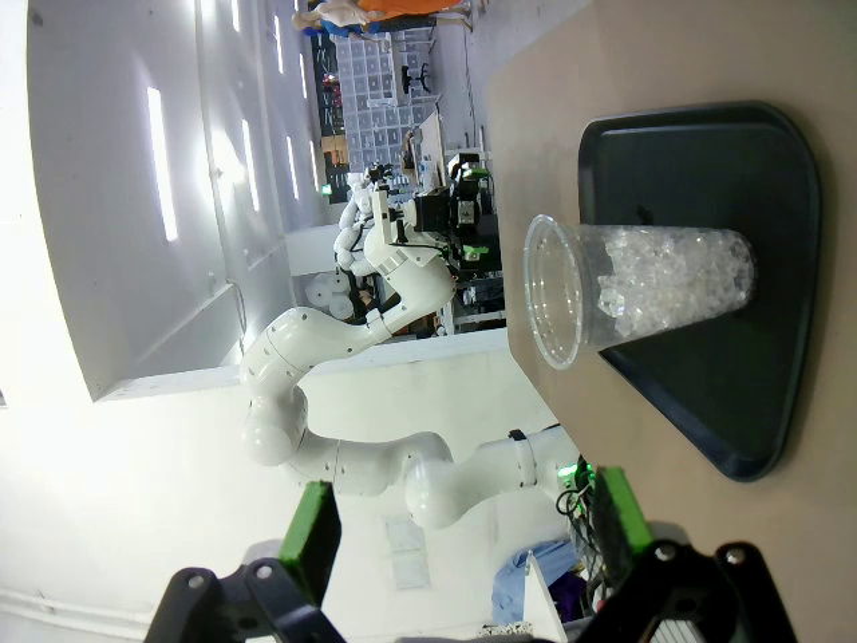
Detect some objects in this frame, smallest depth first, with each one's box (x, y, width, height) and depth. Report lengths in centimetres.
- clear plastic cup: [524, 214, 231, 156], 23.9 cm
- black tray: [578, 103, 243, 378], 31.7 cm
- blue cloth: [491, 541, 89, 83], 223.1 cm

